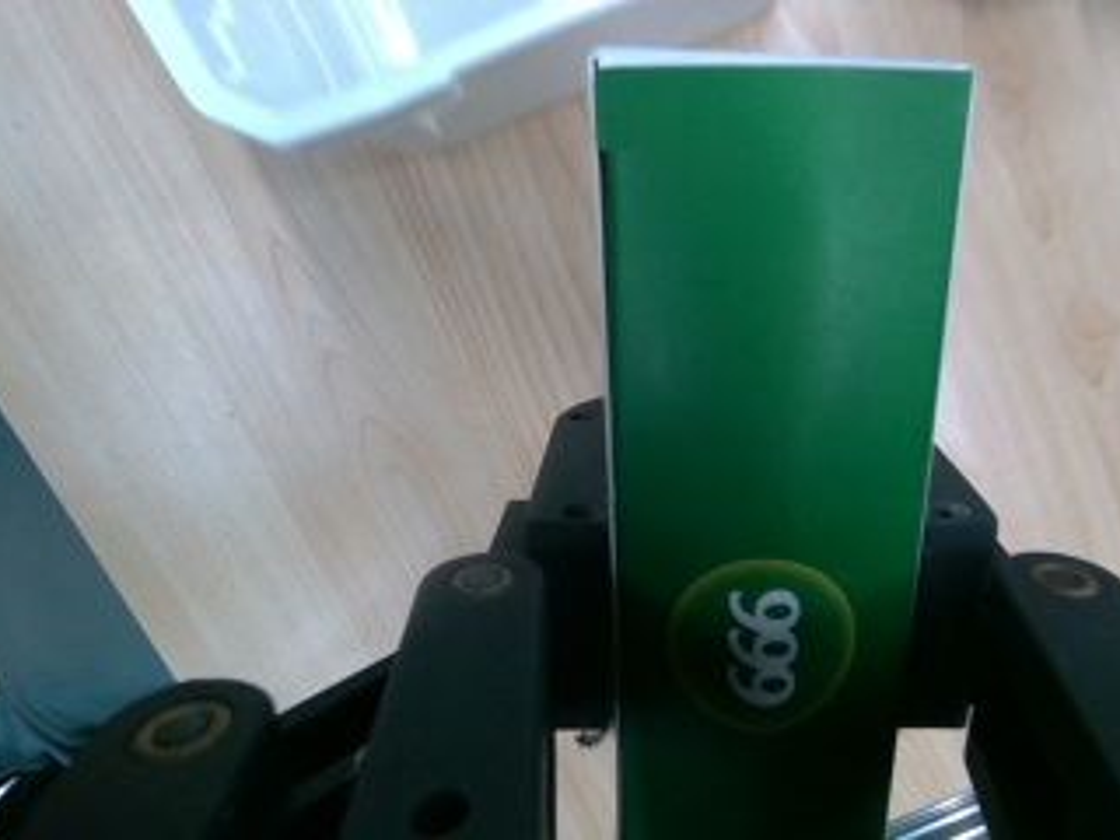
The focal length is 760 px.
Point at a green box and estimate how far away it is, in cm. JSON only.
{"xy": [785, 159], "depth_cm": 6.2}
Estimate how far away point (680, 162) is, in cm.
6.2
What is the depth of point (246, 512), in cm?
30.8
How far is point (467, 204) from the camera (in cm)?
28.7
